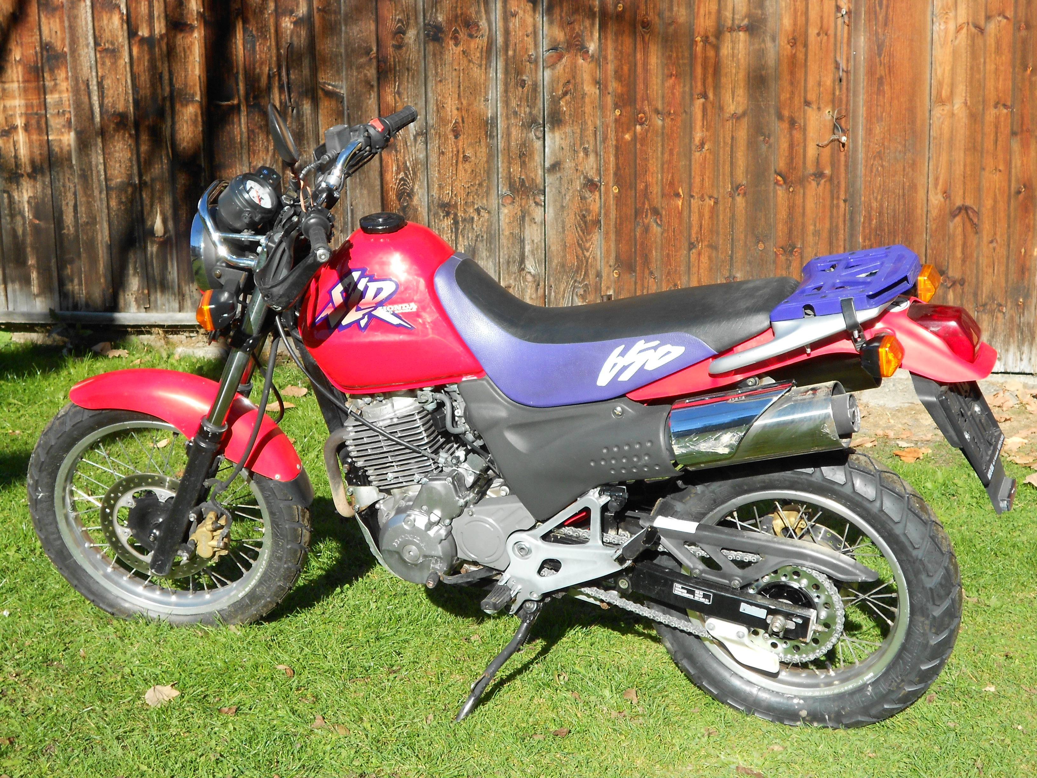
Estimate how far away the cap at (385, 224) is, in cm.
397.9
